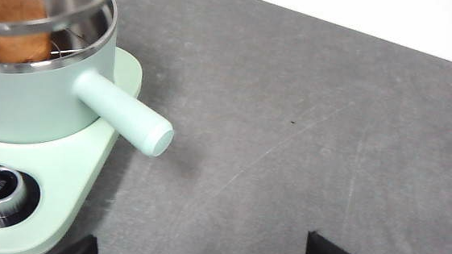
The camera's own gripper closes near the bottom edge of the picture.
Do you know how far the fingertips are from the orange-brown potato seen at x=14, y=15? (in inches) 10.3in away.
